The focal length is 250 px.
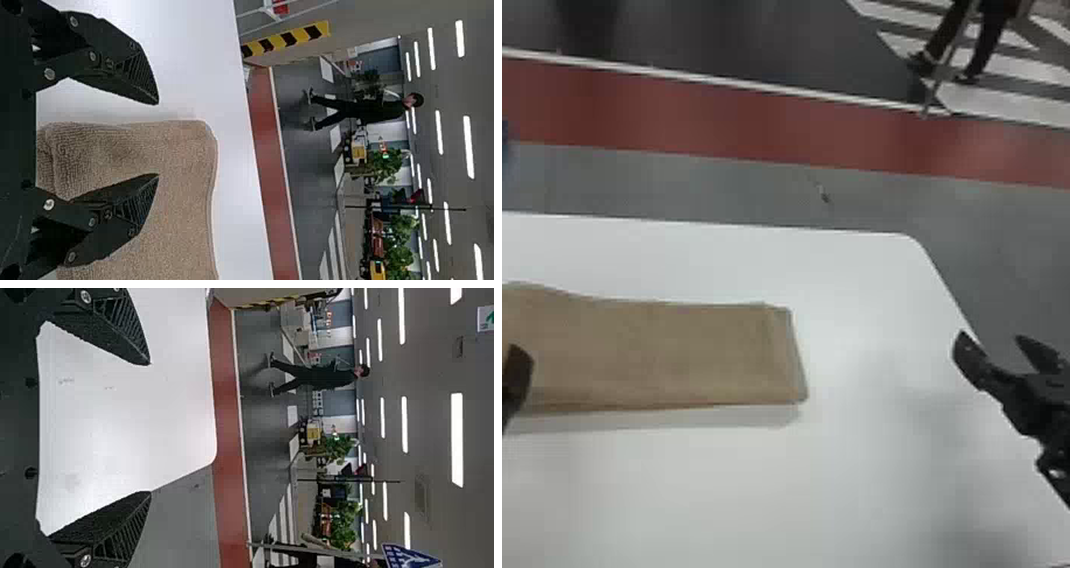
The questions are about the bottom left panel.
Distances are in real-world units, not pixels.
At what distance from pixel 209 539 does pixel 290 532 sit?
4347 mm

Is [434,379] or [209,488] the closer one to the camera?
[209,488]

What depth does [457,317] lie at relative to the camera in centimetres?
328.0

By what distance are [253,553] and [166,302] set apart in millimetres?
3546

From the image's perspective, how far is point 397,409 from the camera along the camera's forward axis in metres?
6.376

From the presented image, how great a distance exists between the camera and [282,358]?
651.7cm

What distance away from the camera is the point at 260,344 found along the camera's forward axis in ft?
14.490

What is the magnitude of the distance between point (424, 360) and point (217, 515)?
14.543 ft

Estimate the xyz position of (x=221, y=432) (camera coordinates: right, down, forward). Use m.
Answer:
(-0.314, 0.054, 2.653)

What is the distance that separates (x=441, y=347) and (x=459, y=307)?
0.688m

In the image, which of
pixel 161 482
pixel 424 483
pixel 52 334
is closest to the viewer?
pixel 52 334

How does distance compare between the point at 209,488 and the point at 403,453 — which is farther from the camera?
the point at 403,453

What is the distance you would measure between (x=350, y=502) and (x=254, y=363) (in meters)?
10.312

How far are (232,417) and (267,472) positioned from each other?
5.769 ft

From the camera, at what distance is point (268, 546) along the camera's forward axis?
297.8cm

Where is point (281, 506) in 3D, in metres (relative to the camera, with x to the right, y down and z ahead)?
(0.649, 1.695, 5.373)

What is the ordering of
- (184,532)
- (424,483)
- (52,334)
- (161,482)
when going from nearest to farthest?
(52,334) < (161,482) < (184,532) < (424,483)

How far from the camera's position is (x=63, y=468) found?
23.8cm

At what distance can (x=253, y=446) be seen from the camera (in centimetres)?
371.1

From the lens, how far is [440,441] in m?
3.983

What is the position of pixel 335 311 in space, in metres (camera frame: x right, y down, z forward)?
(3.374, -4.546, 9.948)

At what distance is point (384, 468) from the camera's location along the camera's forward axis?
8071 millimetres
